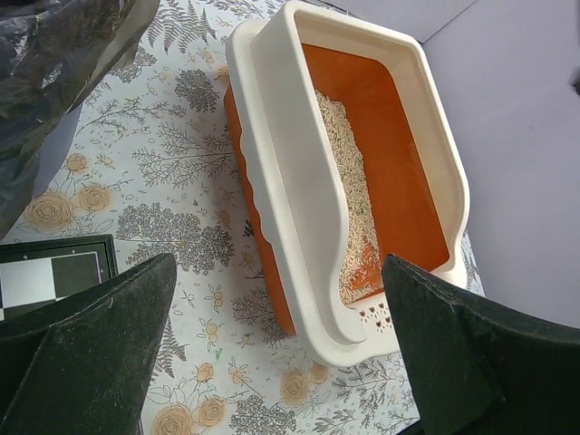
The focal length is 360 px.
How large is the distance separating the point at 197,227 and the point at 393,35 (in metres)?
0.339

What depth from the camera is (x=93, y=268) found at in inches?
12.59

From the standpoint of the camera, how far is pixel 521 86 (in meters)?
0.686

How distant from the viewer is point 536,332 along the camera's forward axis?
0.229 feet

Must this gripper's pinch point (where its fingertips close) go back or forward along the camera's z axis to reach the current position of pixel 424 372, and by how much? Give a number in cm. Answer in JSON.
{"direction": "back", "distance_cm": 4.2}

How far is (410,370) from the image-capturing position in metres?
0.120

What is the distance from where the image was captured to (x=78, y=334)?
0.261 ft

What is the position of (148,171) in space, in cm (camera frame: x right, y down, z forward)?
(-14.9, -5.4, 39.3)

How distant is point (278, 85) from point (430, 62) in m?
0.655

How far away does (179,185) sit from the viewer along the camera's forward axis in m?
0.410

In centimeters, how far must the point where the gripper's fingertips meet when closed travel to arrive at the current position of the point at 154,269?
5.0

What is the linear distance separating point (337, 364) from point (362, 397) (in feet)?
0.613

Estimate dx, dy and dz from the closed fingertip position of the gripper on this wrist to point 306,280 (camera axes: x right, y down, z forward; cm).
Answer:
(2.4, 3.8, 18.5)

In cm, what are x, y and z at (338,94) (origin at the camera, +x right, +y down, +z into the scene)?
(8.8, -19.9, 56.1)

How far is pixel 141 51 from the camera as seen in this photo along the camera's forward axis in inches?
16.80

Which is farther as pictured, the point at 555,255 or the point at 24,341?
the point at 555,255

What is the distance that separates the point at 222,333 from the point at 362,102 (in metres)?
0.401

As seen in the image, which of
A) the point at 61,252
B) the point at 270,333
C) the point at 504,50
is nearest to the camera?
the point at 61,252

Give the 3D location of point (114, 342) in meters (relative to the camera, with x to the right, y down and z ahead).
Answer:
(-0.046, 0.033, 0.096)

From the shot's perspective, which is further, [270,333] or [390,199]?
[390,199]

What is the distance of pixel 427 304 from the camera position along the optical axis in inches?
4.16

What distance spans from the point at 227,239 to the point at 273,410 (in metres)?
0.202

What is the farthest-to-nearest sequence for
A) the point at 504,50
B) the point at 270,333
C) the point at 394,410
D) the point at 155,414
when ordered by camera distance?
the point at 504,50
the point at 394,410
the point at 270,333
the point at 155,414

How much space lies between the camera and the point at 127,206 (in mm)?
370

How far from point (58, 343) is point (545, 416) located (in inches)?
3.71

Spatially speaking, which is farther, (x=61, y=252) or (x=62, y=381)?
(x=61, y=252)

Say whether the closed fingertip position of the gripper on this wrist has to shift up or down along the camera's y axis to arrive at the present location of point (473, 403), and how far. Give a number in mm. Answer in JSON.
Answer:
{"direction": "down", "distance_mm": 24}
